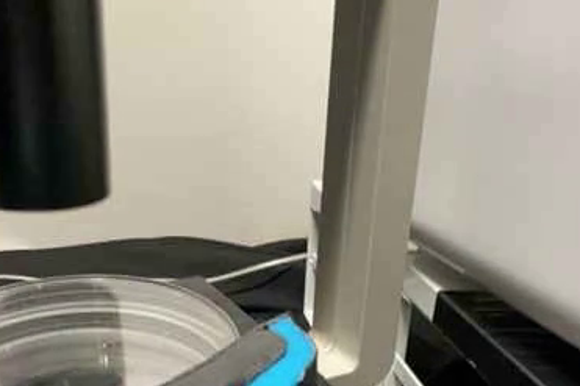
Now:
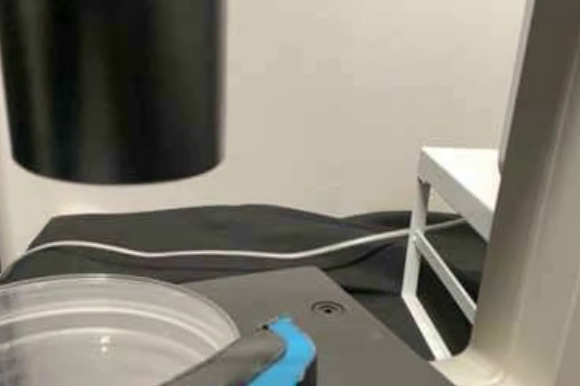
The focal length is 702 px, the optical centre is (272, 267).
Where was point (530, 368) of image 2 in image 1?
[347, 336]
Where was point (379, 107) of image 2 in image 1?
[279, 147]
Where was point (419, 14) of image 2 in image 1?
[310, 66]
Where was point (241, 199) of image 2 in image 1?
[158, 233]
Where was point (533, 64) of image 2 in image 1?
[332, 119]
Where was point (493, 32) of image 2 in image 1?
hidden
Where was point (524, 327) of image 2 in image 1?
[342, 307]
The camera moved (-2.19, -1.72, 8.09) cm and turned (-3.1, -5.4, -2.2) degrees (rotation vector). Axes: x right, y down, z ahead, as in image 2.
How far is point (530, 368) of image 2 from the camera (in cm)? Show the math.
Match in image 1: (347, 336)
Lens distortion: small
With the camera's turn undone = (347, 336) rotated by (3.1, 5.4, 2.2) degrees = (412, 303)
Shift in x = 412 - 530 = -118 px
Pixels from centre = 412 - 272 = 140 px
Depth = (focal length * move right - pixels from centre * move ahead) / shift = (702 * (-2.19) - 140 * 8.09) / (-118) = (-1537.38 - 1132.6) / (-118) = -2669.98 / (-118) = 22.6 cm
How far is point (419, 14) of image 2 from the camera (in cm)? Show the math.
Match in image 1: (310, 66)
Lens distortion: small
With the camera's turn undone = (310, 66) rotated by (3.1, 5.4, 2.2) degrees = (387, 25)
Shift in x = 387 - 419 = -32 px
Pixels from centre = 387 - 272 = 115 px
Depth = (focal length * move right - pixels from centre * move ahead) / shift = (702 * (-2.19) - 115 * 8.09) / (-32) = (-1537.38 - 930.35) / (-32) = -2467.73 / (-32) = 77.1 cm
